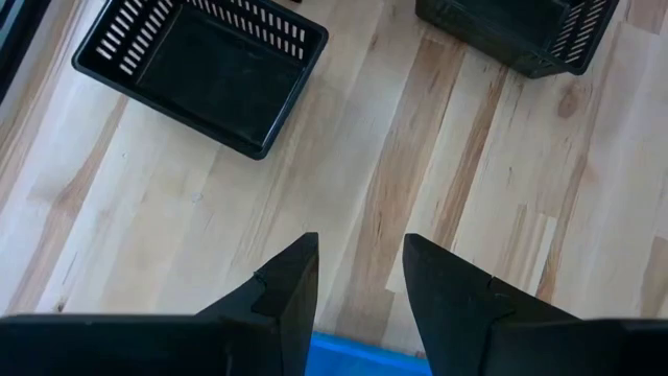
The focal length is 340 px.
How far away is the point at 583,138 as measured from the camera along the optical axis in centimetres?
32.6

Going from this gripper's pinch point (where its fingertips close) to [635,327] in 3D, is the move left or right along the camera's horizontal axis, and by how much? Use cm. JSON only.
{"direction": "right", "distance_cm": 2.1}

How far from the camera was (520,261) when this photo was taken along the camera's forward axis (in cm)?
31.7

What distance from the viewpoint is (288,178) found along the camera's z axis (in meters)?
0.303

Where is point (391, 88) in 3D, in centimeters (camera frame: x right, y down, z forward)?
(5.2, -9.6, 31.6)

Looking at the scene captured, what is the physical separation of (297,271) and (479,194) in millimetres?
279

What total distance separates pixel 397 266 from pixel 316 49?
0.645ft

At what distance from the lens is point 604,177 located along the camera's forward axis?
1.067ft

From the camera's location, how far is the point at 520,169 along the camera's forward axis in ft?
1.051

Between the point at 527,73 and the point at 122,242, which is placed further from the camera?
the point at 527,73

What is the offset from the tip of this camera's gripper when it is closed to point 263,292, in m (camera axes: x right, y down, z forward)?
(-0.024, 0.001, -0.043)

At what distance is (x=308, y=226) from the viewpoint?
301 millimetres

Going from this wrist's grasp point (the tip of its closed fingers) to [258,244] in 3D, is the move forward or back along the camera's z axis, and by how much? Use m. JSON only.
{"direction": "forward", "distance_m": 0.187}

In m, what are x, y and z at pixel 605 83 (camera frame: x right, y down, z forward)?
(0.267, -0.107, 0.331)

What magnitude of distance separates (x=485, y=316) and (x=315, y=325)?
0.261 meters

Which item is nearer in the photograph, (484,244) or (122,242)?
(122,242)

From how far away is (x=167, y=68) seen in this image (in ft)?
0.982

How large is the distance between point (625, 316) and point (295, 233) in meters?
0.324

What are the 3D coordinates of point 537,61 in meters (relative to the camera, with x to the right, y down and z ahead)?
(0.172, -0.112, 0.288)

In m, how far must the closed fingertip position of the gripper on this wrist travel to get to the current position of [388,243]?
0.204

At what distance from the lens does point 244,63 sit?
0.304 m

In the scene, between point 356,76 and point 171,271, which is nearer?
point 171,271

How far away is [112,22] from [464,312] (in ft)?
1.029

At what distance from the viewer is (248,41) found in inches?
12.03

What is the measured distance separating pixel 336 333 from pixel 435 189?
0.158 m
